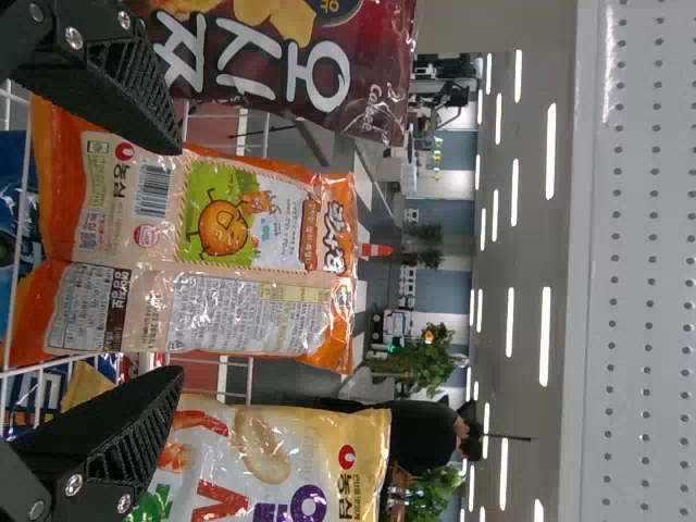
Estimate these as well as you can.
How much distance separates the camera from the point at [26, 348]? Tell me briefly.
Looks like 10.0 inches.

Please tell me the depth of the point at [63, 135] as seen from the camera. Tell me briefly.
Estimated at 10.4 inches.

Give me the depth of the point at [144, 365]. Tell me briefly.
It's roughly 15.0 inches from the lens.

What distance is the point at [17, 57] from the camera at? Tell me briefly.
3.3 inches, roughly.

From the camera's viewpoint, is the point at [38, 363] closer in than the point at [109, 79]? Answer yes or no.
No

